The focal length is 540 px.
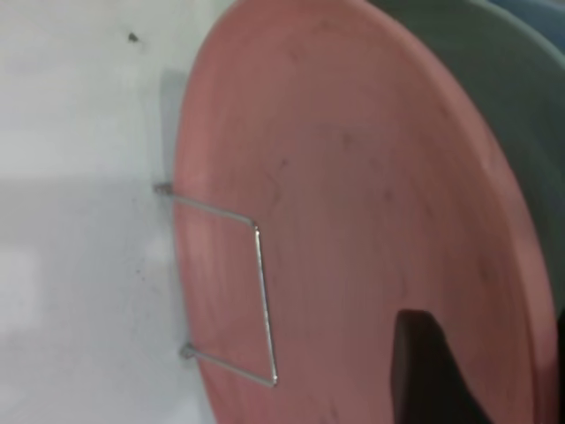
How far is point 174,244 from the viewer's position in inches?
11.14

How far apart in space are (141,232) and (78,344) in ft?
0.202

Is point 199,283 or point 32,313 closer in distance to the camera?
point 32,313

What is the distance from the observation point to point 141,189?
275 millimetres

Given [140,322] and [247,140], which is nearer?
[247,140]

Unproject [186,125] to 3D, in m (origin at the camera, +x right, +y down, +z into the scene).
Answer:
(-0.045, -0.045, 0.264)

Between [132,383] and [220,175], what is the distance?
115mm

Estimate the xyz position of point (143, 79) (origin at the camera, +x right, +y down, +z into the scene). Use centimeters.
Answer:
(-6.8, -7.0, 27.5)

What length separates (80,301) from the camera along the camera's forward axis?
26.2 cm

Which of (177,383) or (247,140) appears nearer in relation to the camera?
(247,140)

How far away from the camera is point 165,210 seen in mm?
281

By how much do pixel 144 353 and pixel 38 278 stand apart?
0.064 meters

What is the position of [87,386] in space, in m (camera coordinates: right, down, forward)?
(-0.092, 0.083, 0.264)

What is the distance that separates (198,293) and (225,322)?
0.83 inches

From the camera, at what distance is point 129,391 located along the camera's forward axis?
27.3 centimetres

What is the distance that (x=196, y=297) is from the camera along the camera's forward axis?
280mm

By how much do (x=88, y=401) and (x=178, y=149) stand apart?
131 mm

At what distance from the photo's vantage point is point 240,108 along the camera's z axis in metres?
0.240

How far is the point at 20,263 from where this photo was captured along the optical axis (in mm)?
249

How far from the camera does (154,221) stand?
27.8 centimetres
